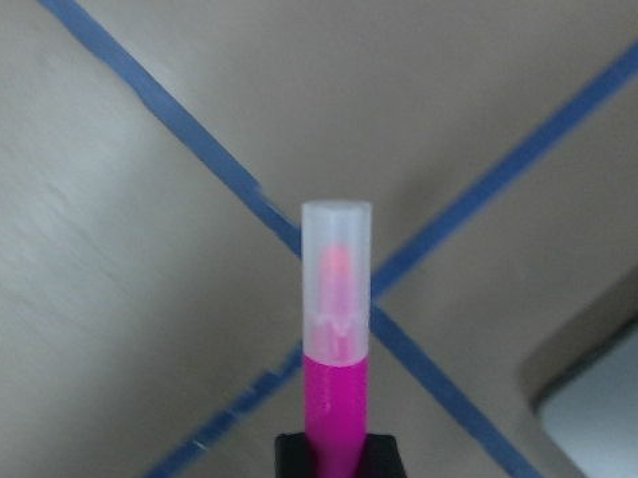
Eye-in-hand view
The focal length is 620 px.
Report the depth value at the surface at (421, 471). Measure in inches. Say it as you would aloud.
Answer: Eleven inches.
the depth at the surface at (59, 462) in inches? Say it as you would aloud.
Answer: Ten inches.
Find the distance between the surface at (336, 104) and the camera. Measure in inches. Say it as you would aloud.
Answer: Nine inches.
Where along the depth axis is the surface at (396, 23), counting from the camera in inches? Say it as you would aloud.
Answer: Nine inches.
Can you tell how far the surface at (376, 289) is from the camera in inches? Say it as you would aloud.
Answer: Ten inches.
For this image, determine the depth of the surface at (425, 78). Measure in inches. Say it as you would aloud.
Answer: Nine inches.
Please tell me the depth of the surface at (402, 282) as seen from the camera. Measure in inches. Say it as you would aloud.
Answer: Ten inches.
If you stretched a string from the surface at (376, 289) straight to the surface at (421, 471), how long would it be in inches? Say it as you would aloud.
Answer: Three inches.
